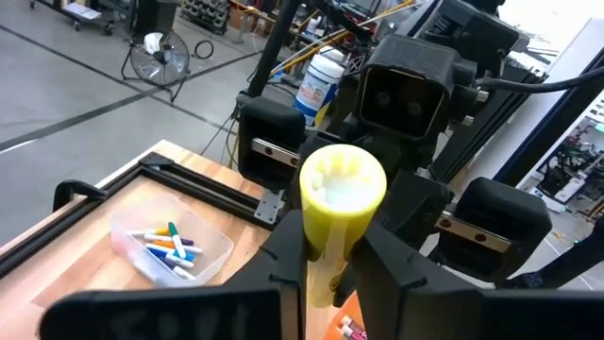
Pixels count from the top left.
(1) How much farther into the scene does the spot at <143, 108> lie than the spot at <136, 200>, in centimeters?
Solution: about 201.6 centimetres
(2) Depth of the spot at <56, 318> from the viewer, in centimeters?
Solution: about 3.6 centimetres
(3) In three-dimensional space, how far apart are the spot at <243, 246> and the spot at <193, 104>, in centimeters?
Solution: about 272.3 centimetres
(4) camera to the spot at <76, 262> distance pls
I need it in centimeters.
Solution: about 47.8 centimetres
(5) Depth reading at the spot at <384, 313>, in centimeters?
Solution: about 6.9 centimetres
(6) camera to the spot at <193, 104> distance pls
I need it in centimeters.
Solution: about 305.6 centimetres
(7) Tell me how far it is between the spot at <76, 262> and the spot at <136, 200>. I need it in centimeters.
Solution: about 17.6 centimetres
